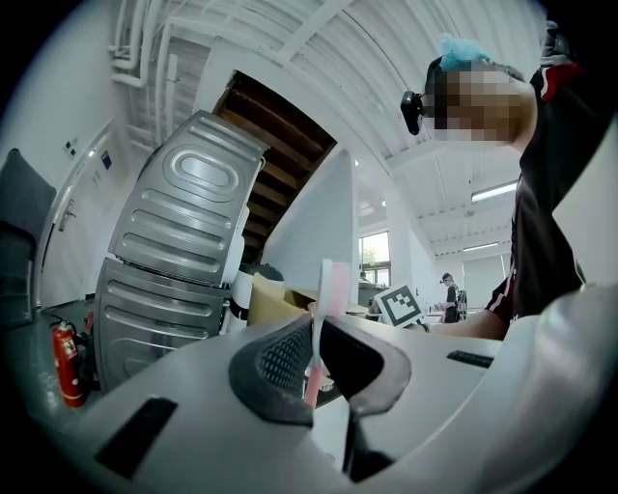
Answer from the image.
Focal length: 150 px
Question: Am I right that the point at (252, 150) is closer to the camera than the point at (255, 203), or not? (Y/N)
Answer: Y

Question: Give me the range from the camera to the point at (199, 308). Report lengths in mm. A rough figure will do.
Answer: 448

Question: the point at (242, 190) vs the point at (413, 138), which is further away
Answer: point at (413, 138)

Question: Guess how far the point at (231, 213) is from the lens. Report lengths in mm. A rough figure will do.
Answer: 600

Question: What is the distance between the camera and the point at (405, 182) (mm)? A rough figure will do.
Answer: 1993

